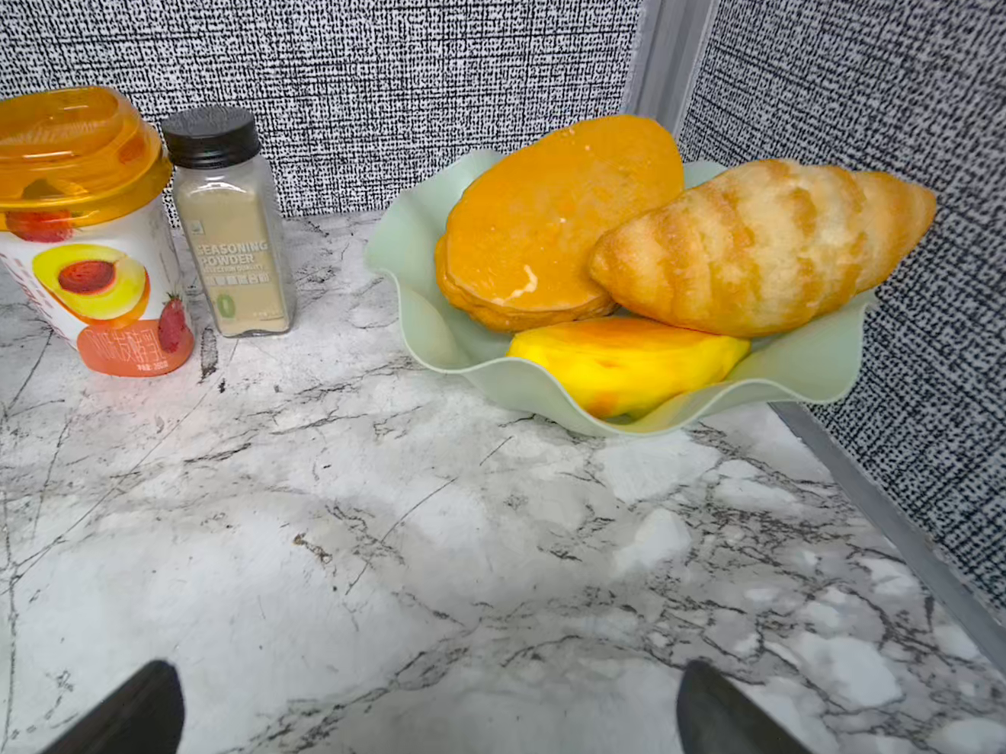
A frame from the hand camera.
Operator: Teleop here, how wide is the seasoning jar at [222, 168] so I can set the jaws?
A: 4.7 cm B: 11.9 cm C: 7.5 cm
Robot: A
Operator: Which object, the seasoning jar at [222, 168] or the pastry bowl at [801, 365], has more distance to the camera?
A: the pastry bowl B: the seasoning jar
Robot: B
